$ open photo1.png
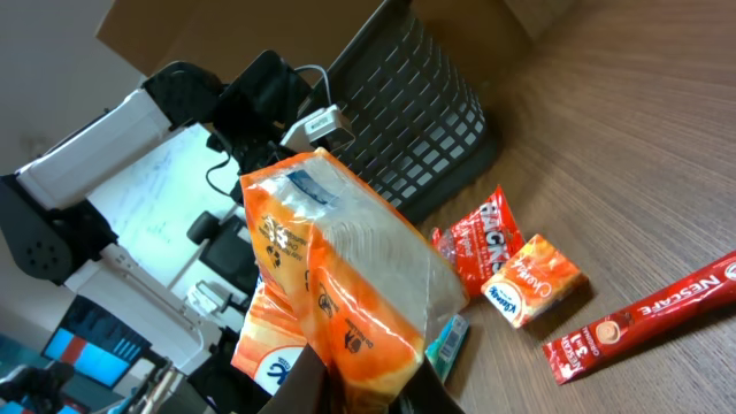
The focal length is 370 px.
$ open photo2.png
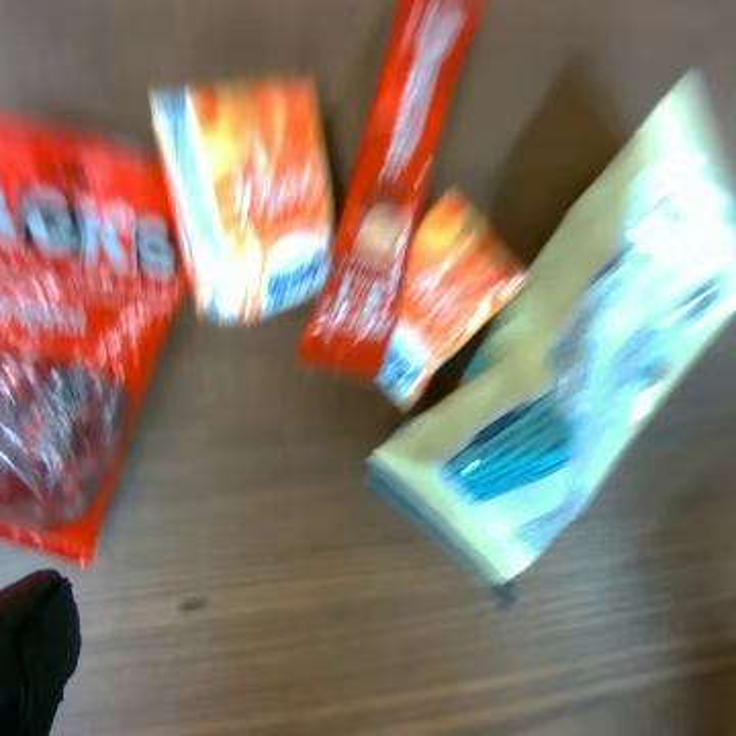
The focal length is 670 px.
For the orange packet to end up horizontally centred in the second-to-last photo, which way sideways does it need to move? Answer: Left.
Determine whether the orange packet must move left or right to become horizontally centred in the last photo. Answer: Right.
